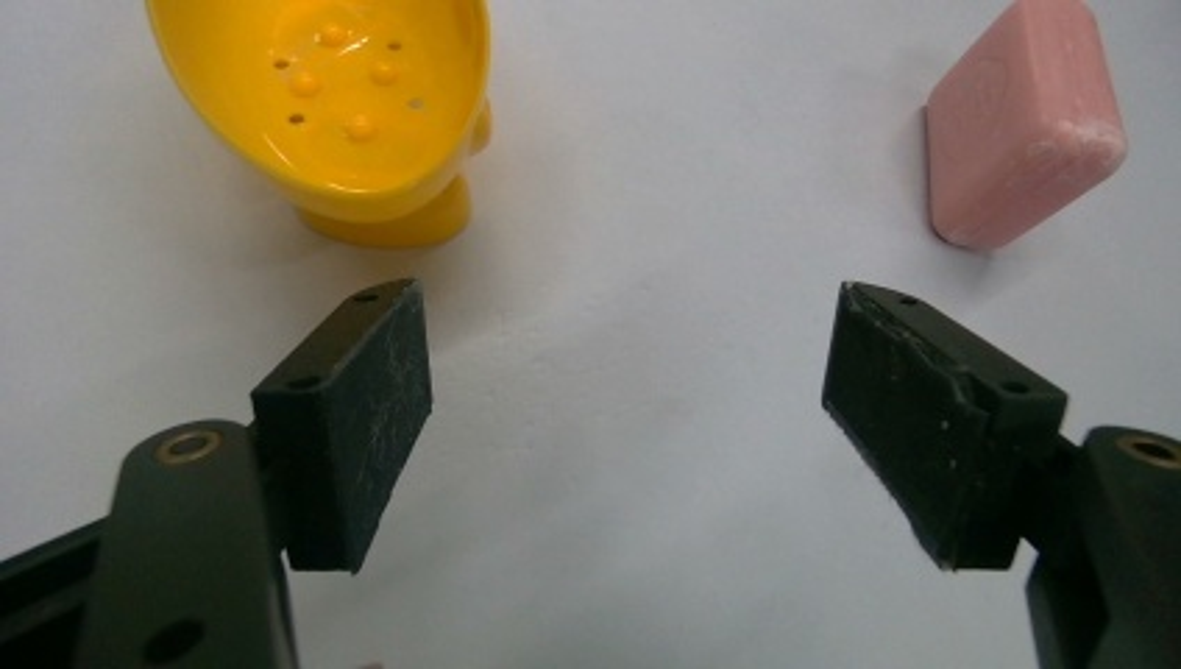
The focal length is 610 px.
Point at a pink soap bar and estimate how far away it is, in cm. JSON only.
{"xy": [1026, 143], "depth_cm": 17.8}
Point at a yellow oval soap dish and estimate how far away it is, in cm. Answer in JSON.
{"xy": [332, 85], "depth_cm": 15.1}
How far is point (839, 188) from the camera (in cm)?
21.9
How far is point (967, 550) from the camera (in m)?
0.077
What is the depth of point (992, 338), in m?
0.203
